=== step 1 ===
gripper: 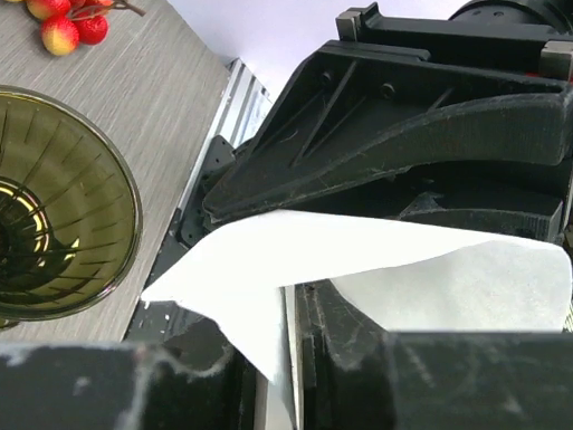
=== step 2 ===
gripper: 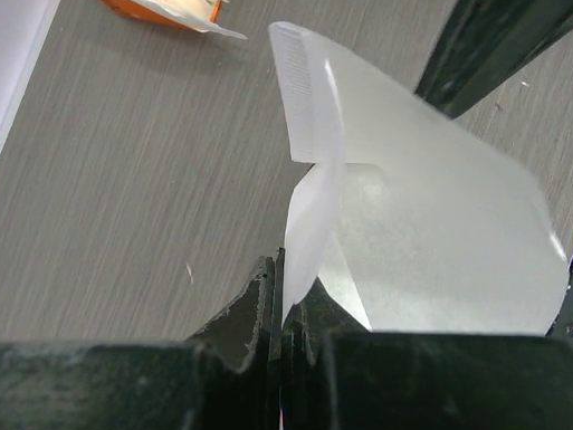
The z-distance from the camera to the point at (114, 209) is 55.0 cm.
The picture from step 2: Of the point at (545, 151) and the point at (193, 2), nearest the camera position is the point at (545, 151).
